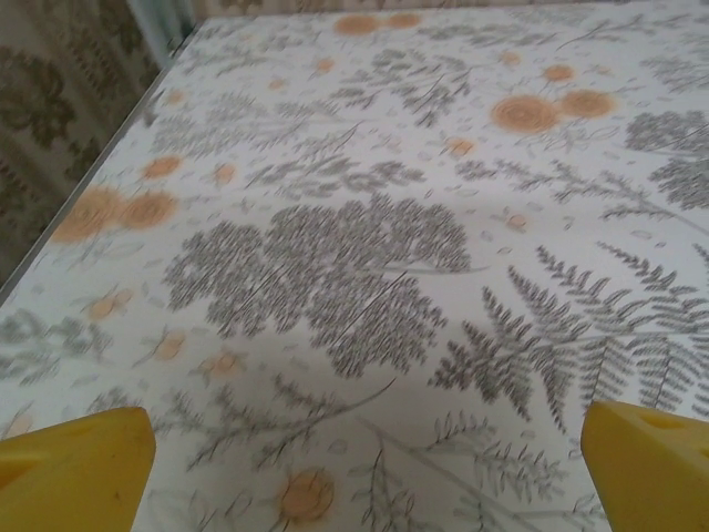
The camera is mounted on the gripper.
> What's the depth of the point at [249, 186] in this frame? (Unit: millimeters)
~260 mm.
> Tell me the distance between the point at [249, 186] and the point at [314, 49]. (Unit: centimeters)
~16.4 cm.
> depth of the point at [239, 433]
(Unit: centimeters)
~17.3 cm.
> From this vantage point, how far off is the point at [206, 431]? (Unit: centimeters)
~17.4 cm.
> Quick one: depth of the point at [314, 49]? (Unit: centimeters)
~35.4 cm.
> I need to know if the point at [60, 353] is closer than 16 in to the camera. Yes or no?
Yes.
